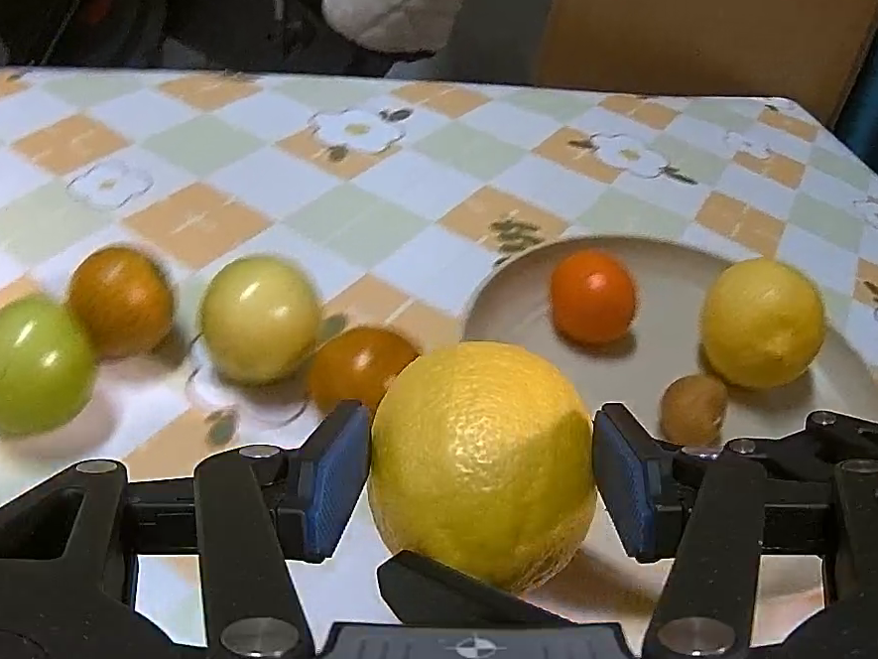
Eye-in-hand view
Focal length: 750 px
Pushing the orange near 123,300 over toward the yellow-green round fruit near 260,309: left or right, camera view? Answer: Right
If the camera panned right, would the yellow-green round fruit near 260,309's distance from the centre of the view grow? Answer: Yes
